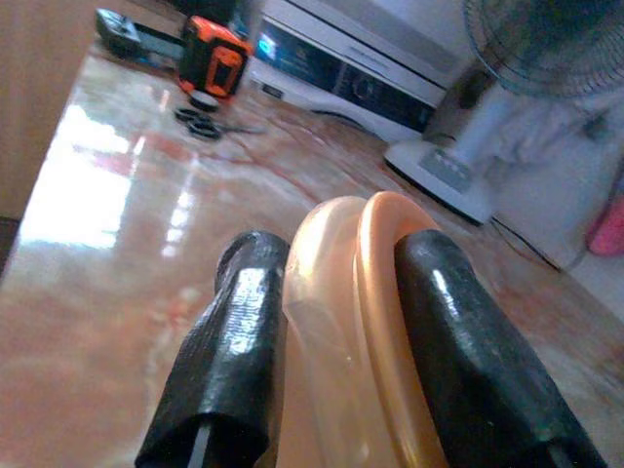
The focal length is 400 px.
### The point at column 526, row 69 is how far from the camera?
The range from the camera to the point at column 526, row 69 is 65.3 cm.

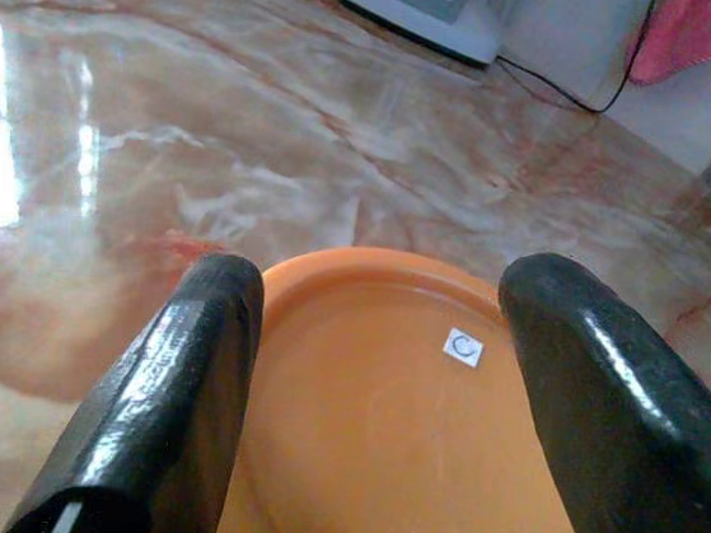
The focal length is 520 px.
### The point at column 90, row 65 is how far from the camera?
The range from the camera to the point at column 90, row 65 is 30.8 cm.

